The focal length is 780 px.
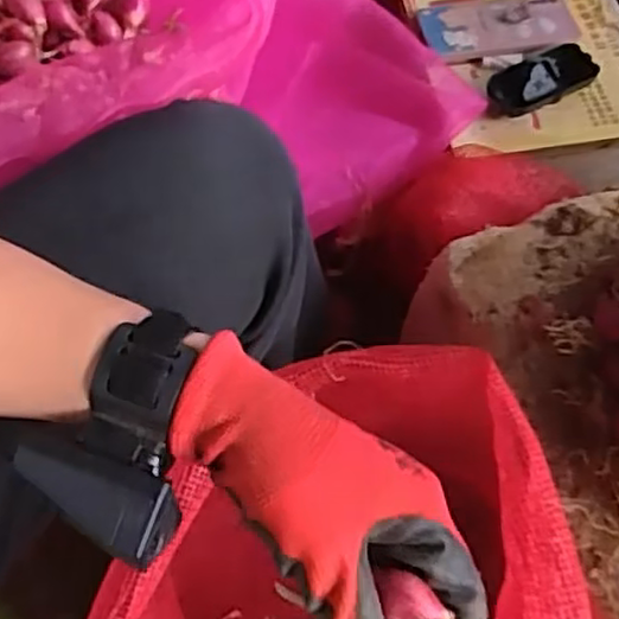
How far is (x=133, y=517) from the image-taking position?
1.010 feet

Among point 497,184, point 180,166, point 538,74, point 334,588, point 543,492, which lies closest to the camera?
point 334,588

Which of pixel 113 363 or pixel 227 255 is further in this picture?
pixel 227 255

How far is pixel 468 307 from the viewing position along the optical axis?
58.8cm

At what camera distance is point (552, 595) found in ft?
1.34

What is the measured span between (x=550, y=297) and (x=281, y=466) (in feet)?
1.10

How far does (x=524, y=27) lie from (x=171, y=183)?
0.61 meters

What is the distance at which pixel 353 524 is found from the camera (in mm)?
312

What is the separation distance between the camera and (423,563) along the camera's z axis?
323 millimetres

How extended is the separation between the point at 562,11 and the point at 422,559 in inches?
28.94

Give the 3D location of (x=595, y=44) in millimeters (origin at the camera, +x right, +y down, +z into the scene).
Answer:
(312, -290, 852)

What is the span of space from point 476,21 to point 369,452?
66.6cm

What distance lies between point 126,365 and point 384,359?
22.0cm

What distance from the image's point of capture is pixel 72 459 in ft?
1.05

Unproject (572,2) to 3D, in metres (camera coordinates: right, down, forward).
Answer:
(0.301, -0.352, 0.889)

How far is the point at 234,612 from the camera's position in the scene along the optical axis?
600mm

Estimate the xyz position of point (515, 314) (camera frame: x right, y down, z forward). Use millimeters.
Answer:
(148, 3, 576)

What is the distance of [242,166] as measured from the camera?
39.3 centimetres

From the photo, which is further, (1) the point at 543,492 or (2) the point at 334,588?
(1) the point at 543,492

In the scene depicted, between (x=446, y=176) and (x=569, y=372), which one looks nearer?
(x=569, y=372)

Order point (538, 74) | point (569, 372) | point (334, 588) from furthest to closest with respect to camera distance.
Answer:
point (538, 74)
point (569, 372)
point (334, 588)

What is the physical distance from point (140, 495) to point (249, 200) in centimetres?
15.9

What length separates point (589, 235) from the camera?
604mm
